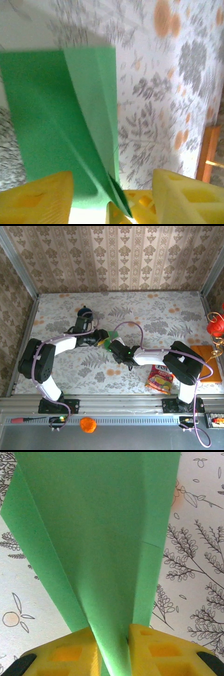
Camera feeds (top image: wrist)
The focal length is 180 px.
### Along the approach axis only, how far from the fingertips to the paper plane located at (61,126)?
4.8 cm

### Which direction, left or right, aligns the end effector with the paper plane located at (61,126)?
Left

